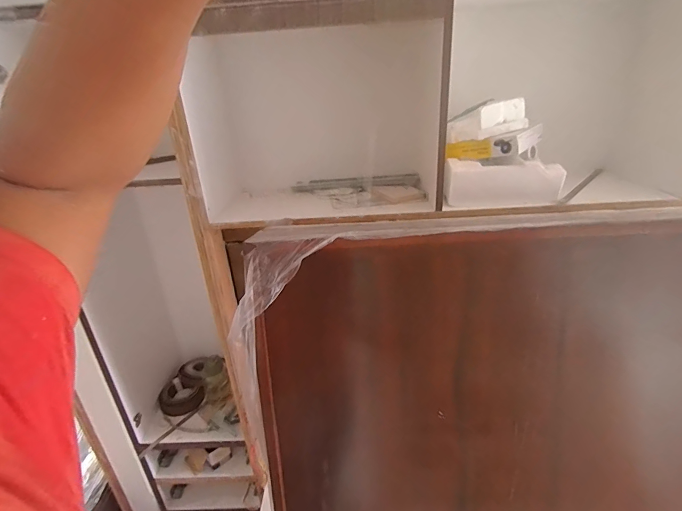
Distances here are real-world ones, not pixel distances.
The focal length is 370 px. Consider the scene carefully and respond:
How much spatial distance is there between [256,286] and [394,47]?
2.253 feet

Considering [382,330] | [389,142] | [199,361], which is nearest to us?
[382,330]

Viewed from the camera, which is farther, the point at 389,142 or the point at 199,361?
the point at 199,361

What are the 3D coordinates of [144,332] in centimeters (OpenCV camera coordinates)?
(-84.2, 33.0, 158.8)

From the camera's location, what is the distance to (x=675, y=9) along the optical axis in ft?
3.049

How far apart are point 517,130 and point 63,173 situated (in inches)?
41.15

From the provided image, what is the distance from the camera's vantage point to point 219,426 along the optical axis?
149.2 centimetres

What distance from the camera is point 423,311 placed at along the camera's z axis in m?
0.766

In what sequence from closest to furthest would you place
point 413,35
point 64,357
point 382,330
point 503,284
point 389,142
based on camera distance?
point 64,357 → point 503,284 → point 382,330 → point 413,35 → point 389,142

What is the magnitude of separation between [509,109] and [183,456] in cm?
179.6

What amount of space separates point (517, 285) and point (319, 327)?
439 mm

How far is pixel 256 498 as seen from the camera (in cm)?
165.3

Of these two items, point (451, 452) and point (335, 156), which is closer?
point (451, 452)

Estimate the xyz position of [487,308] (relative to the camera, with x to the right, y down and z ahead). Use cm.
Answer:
(28.7, 10.5, 72.3)

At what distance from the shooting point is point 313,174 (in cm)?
130.5

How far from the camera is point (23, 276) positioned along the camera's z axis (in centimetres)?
22.7

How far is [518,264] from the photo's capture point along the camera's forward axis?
0.706 m

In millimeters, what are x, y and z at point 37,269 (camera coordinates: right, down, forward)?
(-193, 9, 235)

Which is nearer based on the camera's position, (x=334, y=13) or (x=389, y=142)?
(x=334, y=13)

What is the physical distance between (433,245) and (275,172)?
29.20 inches

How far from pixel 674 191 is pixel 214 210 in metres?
1.329

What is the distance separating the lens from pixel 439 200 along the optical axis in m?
1.043

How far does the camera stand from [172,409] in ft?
5.172
